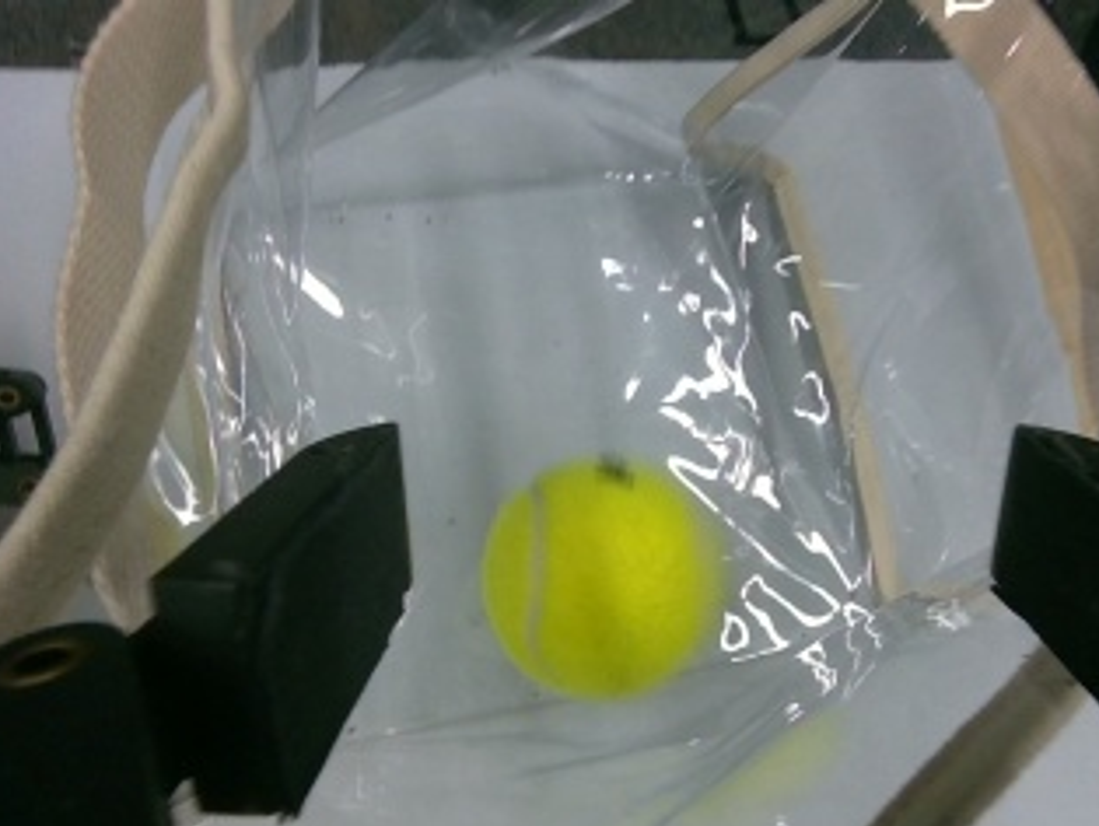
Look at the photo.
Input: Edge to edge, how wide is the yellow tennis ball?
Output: approximately 0.092 metres
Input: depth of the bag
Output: approximately 0.309 metres
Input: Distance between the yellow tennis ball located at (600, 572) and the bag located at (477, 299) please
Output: approximately 0.121 metres
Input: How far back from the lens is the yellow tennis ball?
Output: approximately 0.275 metres
